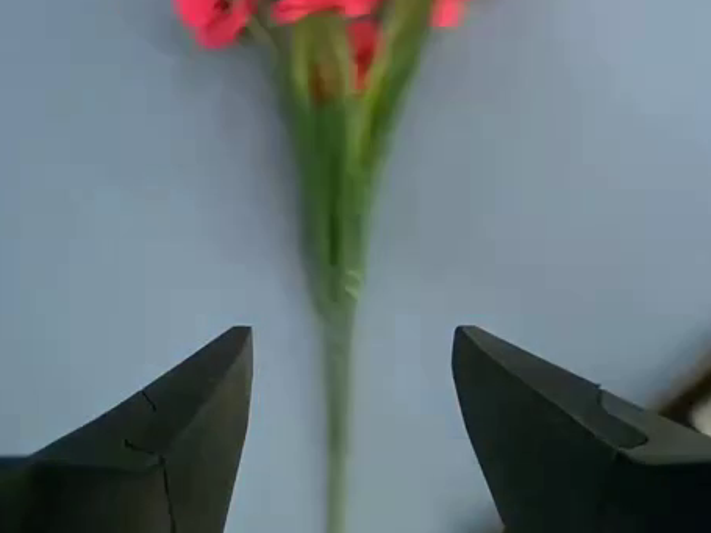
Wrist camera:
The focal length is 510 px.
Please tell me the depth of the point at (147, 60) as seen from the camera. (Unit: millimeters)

217 millimeters

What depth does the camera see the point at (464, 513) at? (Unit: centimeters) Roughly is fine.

28 centimeters

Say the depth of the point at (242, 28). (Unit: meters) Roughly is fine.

0.21 meters

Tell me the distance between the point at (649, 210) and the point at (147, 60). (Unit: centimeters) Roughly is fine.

24 centimeters

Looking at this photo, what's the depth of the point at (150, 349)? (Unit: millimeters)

252 millimeters

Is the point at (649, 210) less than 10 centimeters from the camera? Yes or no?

no

